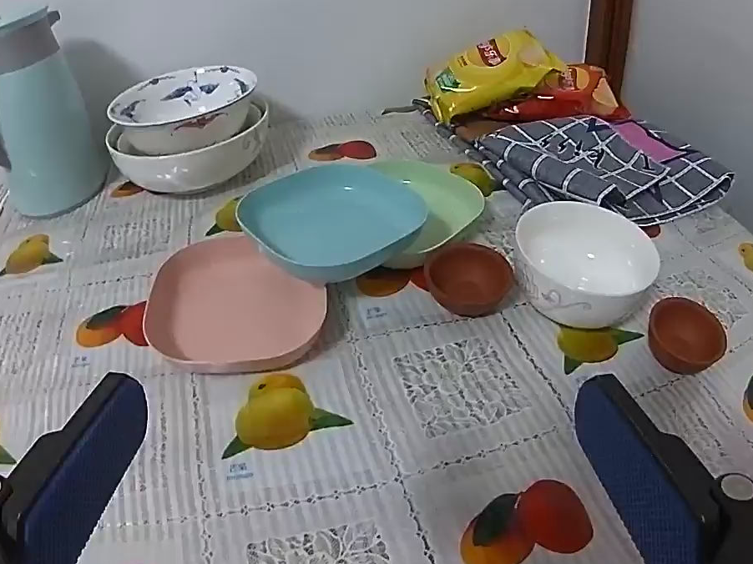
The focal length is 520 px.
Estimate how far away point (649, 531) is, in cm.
6.9
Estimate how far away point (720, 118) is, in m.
0.603
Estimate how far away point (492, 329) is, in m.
0.390
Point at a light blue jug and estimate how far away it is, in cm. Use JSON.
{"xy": [48, 151], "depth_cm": 50.1}
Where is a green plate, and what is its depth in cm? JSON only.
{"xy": [452, 199], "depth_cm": 50.4}
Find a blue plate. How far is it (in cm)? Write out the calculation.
Pixel: (326, 222)
Opposite edges: (265, 253), (403, 184)
Size in pixels = sqrt((403 - 265)^2 + (253 - 184)^2) = 154 px
Actual size: about 13.3 cm
Depth = focal length * actual size / size in pixels = 520 * 13.3 / 154 = 44.9 cm
